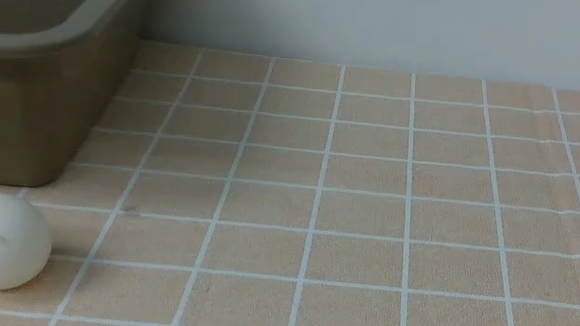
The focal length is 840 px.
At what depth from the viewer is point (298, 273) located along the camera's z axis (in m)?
0.390

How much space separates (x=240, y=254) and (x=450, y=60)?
0.246 meters

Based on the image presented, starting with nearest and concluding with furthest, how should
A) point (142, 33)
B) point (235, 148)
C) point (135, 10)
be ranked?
point (235, 148)
point (135, 10)
point (142, 33)

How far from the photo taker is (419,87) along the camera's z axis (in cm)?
56.2

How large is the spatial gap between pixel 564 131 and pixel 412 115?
95 millimetres

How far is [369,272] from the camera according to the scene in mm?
390

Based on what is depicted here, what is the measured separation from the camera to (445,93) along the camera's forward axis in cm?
55.5

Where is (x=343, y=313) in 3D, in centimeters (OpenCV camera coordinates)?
(2.3, 6.6, 36.5)

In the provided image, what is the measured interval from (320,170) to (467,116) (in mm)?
117

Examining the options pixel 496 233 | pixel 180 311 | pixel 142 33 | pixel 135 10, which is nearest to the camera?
pixel 180 311

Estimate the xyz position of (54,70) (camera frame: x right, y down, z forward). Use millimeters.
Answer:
(-103, -40, 395)

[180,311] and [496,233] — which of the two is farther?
[496,233]

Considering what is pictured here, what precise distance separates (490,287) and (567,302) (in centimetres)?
3.6

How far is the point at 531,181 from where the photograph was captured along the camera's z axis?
18.25 inches

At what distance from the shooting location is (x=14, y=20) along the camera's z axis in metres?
0.587

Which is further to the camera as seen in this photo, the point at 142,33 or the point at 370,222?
the point at 142,33

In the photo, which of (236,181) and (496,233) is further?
(236,181)

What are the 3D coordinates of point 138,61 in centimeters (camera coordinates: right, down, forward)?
(-9.7, -6.5, 57.4)

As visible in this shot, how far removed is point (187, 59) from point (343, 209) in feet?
0.650

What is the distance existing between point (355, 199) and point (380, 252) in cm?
4.7

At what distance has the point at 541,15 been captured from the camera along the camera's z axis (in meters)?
0.546

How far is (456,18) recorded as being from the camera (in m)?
0.559

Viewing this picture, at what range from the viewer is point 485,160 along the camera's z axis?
48.1 cm
